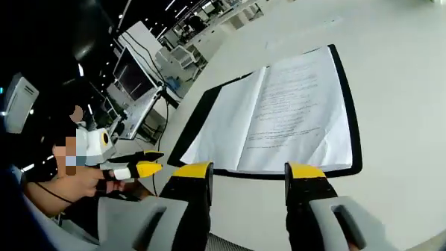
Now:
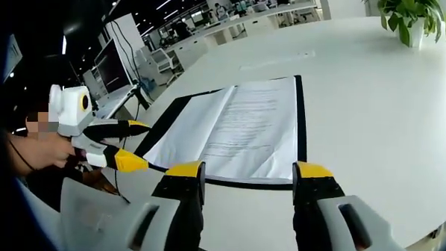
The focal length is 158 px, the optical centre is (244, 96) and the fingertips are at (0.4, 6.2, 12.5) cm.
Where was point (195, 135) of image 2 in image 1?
[233, 128]
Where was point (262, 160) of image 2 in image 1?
[314, 145]
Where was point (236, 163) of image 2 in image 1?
[285, 153]
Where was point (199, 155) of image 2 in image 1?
[242, 149]
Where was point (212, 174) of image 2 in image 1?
[261, 169]
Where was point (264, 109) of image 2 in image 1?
[304, 87]
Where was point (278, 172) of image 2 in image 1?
[334, 157]
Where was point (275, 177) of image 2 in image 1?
[331, 163]
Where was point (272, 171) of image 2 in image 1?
[327, 157]
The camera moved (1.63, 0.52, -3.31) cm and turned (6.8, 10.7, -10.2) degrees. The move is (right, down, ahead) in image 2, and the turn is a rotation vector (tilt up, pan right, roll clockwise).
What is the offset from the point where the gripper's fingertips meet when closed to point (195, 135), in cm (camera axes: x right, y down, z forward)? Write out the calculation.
In image 1: (233, 128)
Lens distortion: small
With the camera's turn undone = (233, 128) rotated by (-6.8, -10.7, 10.2) degrees = (194, 144)
Shift in y = 144 - 135 = 9 px, too small to triangulate
Estimated depth ≈ 35.9 cm
Right of the camera ≈ -12.0 cm
Down from the camera ≈ 9.5 cm
From the fingertips = (right, down, depth) - fingertips = (-12.0, 9.5, 35.9) - (0.4, 6.2, 12.5) = (-12.4, 3.3, 23.4) cm
Between the fingers? no
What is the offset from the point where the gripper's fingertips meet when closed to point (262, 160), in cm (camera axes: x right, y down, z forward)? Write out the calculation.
In image 1: (314, 145)
Lens distortion: too large to triangulate
Estimated depth ≈ 23.5 cm
Right of the camera ≈ 2.9 cm
Down from the camera ≈ 10.2 cm
From the fingertips = (right, down, depth) - fingertips = (2.9, 10.2, 23.5) - (0.4, 6.2, 12.5) = (2.5, 4.0, 11.0) cm
Between the fingers? no
